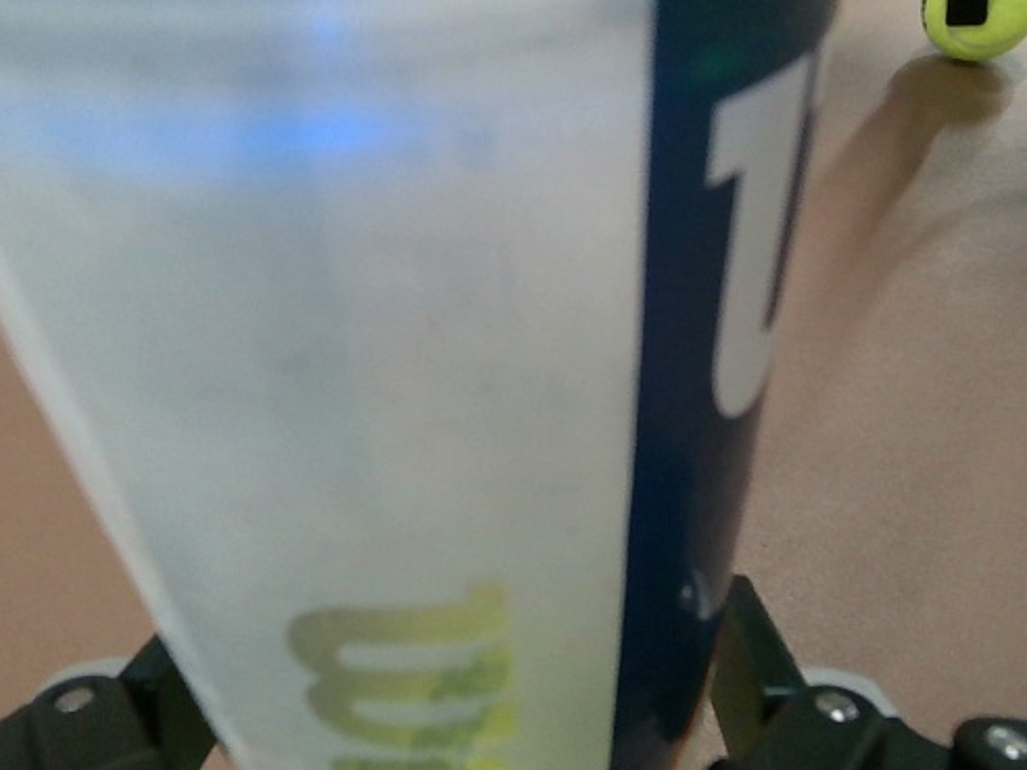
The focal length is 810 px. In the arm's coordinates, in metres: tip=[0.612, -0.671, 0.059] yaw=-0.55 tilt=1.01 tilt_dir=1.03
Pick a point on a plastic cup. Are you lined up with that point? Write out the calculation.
Plastic cup: at (370, 165)
Going straight down, the gripper lands at: (500, 760)
Gap right in the picture ≈ -0.001 m
Gap up in the picture ≈ -0.022 m (measured in the arm's xy plane; from this camera angle, the point appears above the landing spot)
Picture right, in the arm's axes = (cos(yaw), sin(yaw)) = (cos(-0.55), sin(-0.55)) = (0.853, -0.523)
Picture up, in the arm's axes = (-sin(yaw), cos(yaw)) = (0.523, 0.853)
Move = gap right * picture right + gap up * picture up = -0.001 * (0.853, -0.523) + (-0.022) * (0.523, 0.853) = (-0.012, -0.018) m
Goal = tip + move = (0.612, -0.671) + (-0.012, -0.018) = (0.600, -0.689) m
Length of the move = sqrt((-0.012)^2 + (-0.018)^2) = 0.022 m
Lined up (within 0.02 m)? 0.022 >= 0.02, so no
